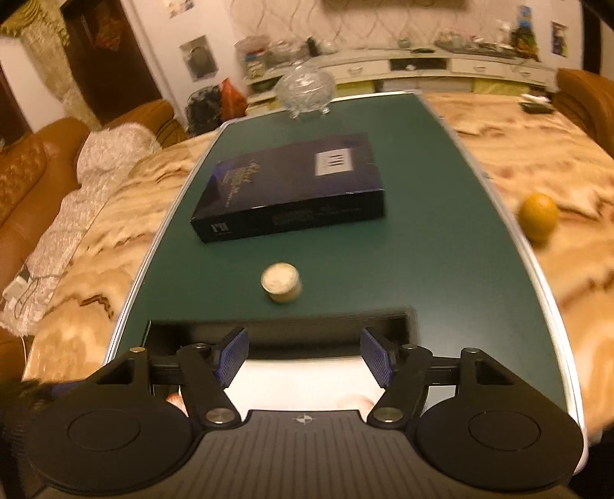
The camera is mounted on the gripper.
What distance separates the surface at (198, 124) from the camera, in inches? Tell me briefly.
Around 77.2 inches.
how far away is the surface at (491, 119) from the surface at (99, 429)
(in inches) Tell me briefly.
The distance is about 31.6 inches.
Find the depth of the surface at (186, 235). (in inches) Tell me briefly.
Approximately 18.2 inches.
